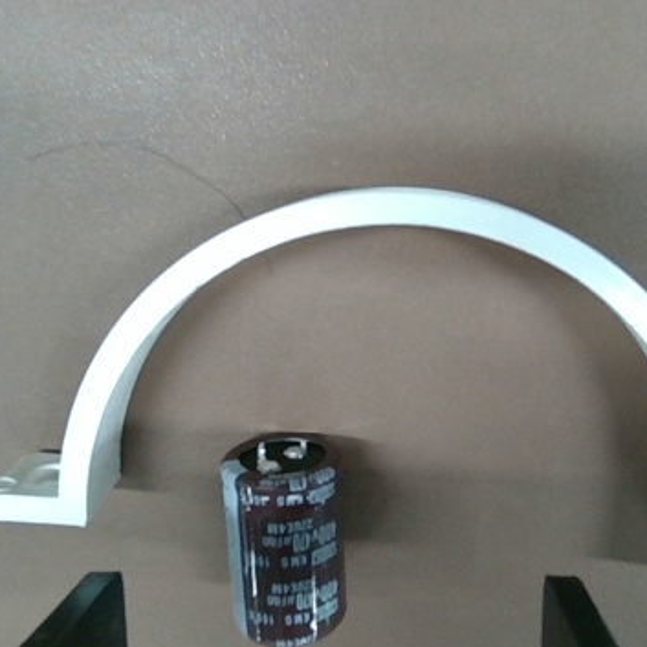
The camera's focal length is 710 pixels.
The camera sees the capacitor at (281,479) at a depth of 167mm.
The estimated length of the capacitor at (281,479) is 53mm.
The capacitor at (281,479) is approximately 28mm in width.
